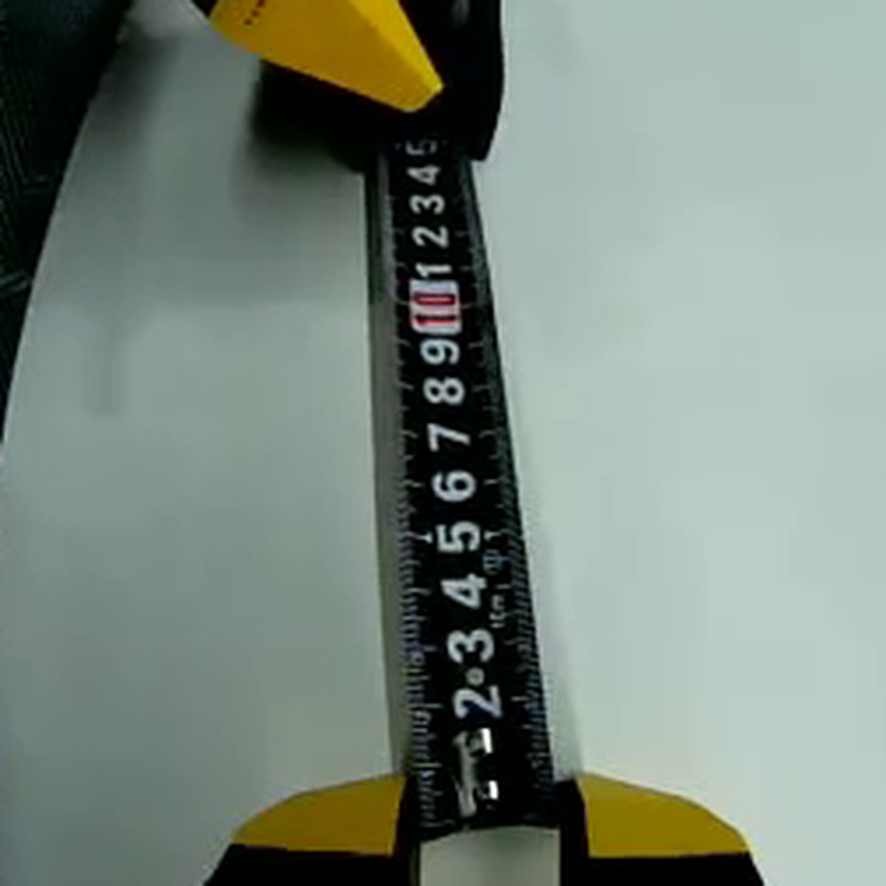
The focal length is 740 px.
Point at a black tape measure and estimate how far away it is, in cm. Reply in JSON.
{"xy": [478, 747], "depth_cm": 10.8}
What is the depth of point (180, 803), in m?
0.12
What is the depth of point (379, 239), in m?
0.16
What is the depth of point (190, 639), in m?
0.13
